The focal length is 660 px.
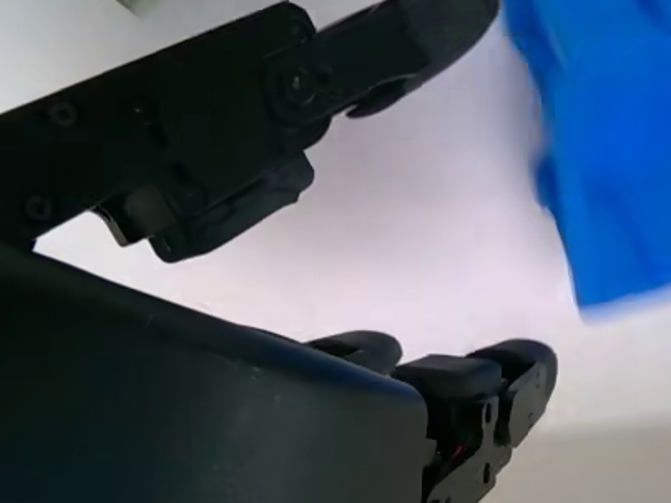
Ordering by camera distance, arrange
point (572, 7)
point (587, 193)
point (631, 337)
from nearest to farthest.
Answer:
point (572, 7), point (587, 193), point (631, 337)

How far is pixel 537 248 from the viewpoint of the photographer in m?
0.382

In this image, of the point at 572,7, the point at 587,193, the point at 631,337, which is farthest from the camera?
the point at 631,337

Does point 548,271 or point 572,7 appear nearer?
point 572,7

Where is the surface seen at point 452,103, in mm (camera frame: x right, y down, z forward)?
(52, -66, 287)

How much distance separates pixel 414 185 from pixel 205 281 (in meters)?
0.133

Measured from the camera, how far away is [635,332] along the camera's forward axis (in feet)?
1.587

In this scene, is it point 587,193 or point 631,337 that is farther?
point 631,337

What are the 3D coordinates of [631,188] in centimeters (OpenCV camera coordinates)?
(15.0, -3.2, 31.8)

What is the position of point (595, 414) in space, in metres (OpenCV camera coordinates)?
(0.248, 0.155, 0.611)

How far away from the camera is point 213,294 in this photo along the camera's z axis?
387 mm

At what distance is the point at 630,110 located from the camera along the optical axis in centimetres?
29.0

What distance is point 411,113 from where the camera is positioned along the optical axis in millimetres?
290

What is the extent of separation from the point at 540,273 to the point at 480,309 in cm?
5.0

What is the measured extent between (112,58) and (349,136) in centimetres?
10.5

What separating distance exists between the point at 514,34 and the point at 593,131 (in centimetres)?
7.2

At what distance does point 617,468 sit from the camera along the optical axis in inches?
24.97

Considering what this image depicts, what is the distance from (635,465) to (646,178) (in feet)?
1.406

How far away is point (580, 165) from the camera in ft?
1.023

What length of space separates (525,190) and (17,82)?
0.241m

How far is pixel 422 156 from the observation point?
1.025 ft

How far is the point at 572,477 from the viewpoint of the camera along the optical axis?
2.070 ft
